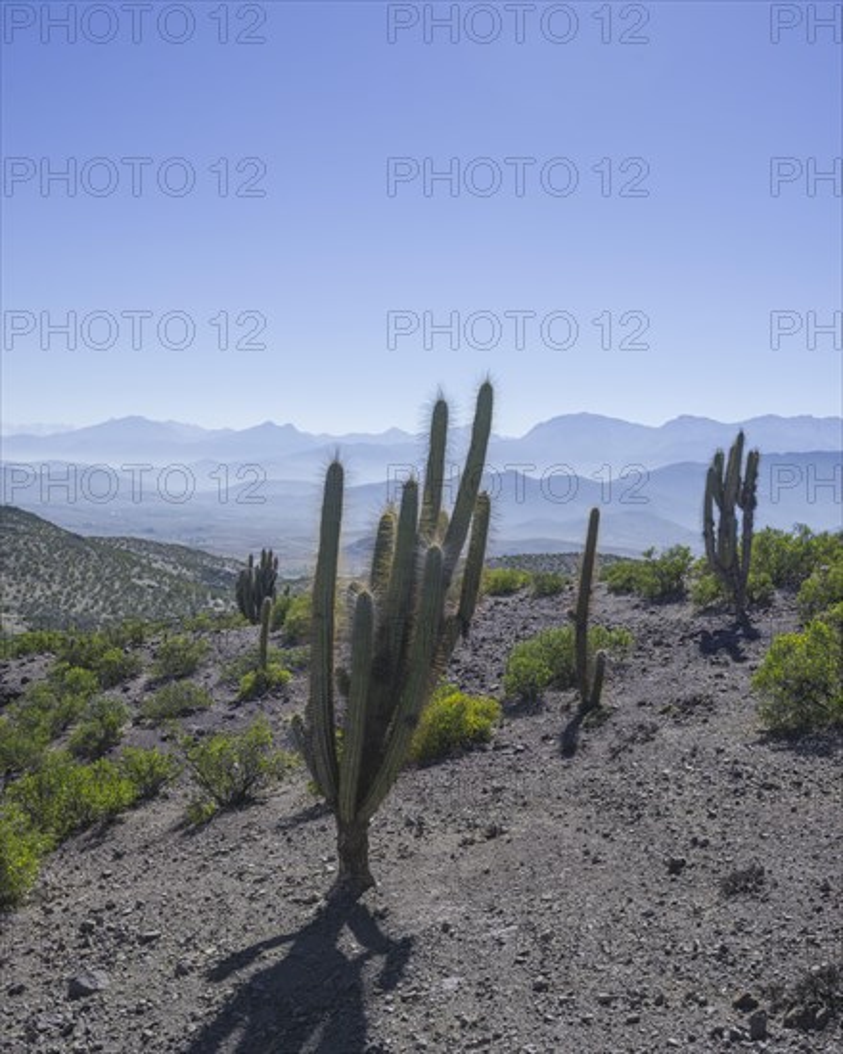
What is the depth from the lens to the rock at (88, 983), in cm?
693.0
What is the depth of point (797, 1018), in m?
5.270
